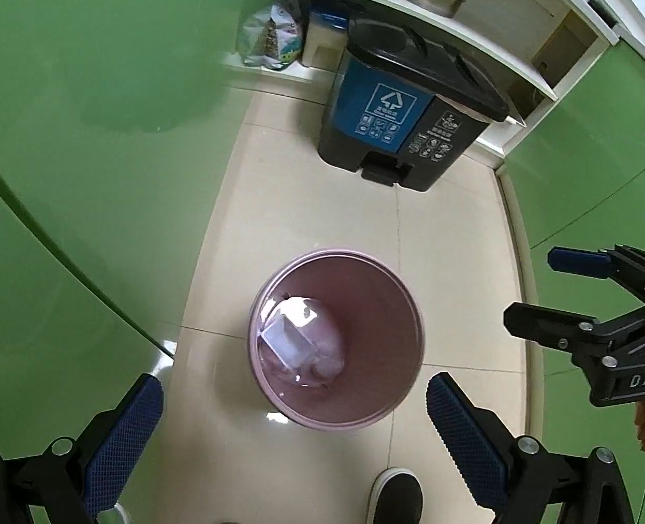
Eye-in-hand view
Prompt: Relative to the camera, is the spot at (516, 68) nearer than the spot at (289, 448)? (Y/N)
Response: N.

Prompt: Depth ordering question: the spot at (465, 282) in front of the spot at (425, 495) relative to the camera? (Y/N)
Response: N.

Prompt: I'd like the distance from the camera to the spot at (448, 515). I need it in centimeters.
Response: Approx. 52.2 cm.

